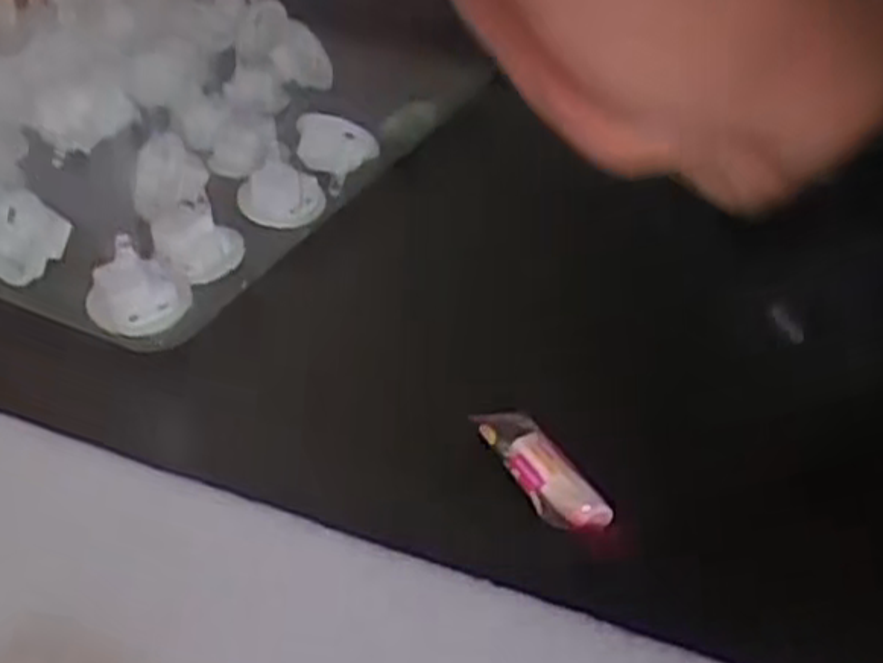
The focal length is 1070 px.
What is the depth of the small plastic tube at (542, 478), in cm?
30.7
